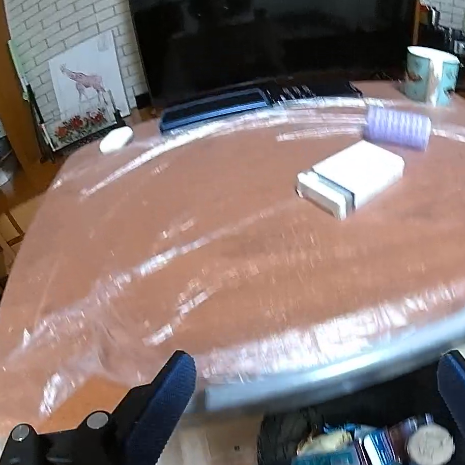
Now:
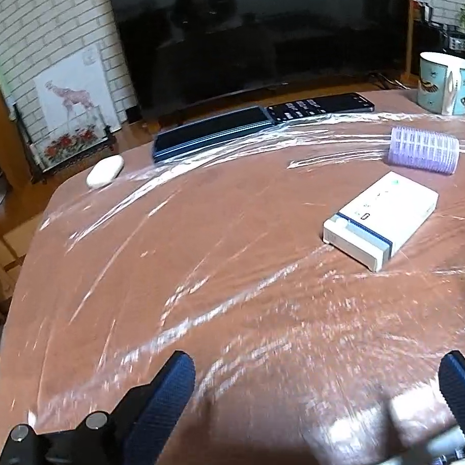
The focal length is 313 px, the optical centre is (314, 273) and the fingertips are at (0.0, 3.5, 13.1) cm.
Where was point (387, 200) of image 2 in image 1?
[355, 161]
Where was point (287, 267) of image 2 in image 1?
[264, 212]
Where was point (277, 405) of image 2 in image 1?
[240, 315]
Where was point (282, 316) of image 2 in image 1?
[254, 248]
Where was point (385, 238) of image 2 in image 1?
[348, 190]
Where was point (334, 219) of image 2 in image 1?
[306, 172]
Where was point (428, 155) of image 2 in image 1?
[401, 132]
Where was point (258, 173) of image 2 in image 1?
[251, 143]
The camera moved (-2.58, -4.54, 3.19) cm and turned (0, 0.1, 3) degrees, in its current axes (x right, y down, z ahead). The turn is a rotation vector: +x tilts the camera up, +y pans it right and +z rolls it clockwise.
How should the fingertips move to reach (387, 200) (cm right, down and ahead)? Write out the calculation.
In image 1: (355, 161)
Lens distortion: too large to triangulate
Estimated depth ≈ 24.3 cm
Right of the camera ≈ 5.9 cm
Down from the camera ≈ -5.8 cm
Offset = (right, down, depth) - fingertips = (5.9, -5.8, 24.3) - (0.0, 3.5, 13.1) = (5.9, -9.3, 11.2) cm
Is that point where the fingertips would close? no
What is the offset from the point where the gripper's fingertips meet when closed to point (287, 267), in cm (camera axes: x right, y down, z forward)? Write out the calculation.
In image 1: (264, 212)
Lens distortion: small
Corrected for the turn = (264, 212) rotated by (0, -0.1, -3) degrees = (260, 215)
Disparity in y = 215 - 267 = -52 px
Pixels from centre = 215 - 273 = -58 px
Depth = (focal length * move down - pixels from centre * move ahead) / disparity = (313 * (-4.54) - (-58) * 3.19) / (-52) = (-1421.02 - (-185.02)) / (-52) = -1236 / (-52) = 23.8 cm
Right of the camera = (x - centre x) * depth / focal length = (287 - 314) * 23.8 / 313 = -2.1 cm
Down from the camera = (y - centre y) * depth / focal length = (267 - 273) * 23.8 / 313 = -0.5 cm
Offset = (right, down, depth) - fingertips = (-2.1, -0.5, 23.8) - (0.0, 3.5, 13.1) = (-2.1, -4.0, 10.7) cm
Is that point where the fingertips would close? no
